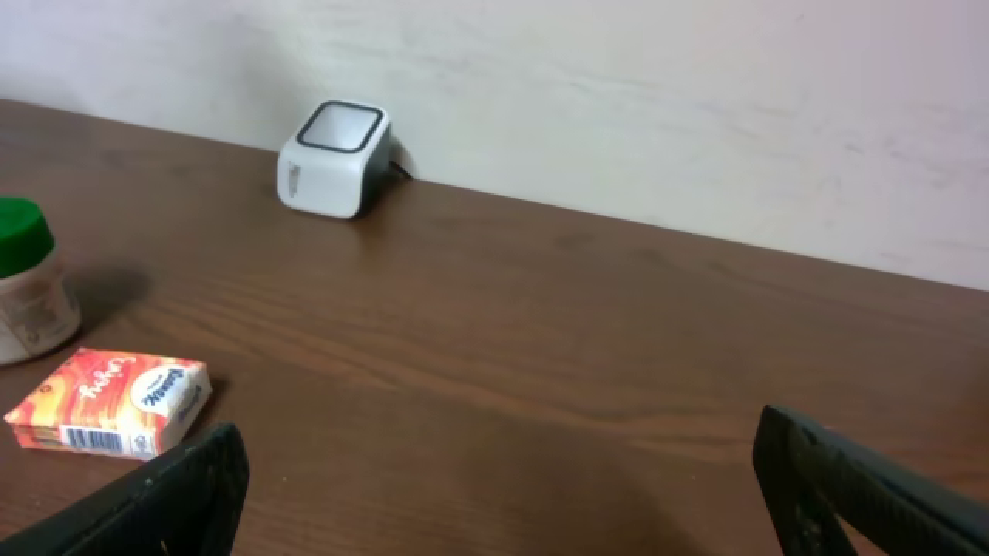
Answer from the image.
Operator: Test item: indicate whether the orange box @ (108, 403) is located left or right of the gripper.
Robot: Left, as far as I can tell.
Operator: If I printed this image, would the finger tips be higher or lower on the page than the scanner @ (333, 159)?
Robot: In the image, the finger tips appear lower than the scanner @ (333, 159).
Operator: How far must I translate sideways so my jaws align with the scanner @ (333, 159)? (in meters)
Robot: Probably 0.149 m left.
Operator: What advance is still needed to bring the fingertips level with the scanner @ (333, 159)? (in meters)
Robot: 0.395 m ahead.
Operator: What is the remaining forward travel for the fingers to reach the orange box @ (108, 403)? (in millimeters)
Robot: Roughly 126 mm.
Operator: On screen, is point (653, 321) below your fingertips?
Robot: No.
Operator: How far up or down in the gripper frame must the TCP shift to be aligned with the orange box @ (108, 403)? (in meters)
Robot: Move the gripper 0.090 m down.
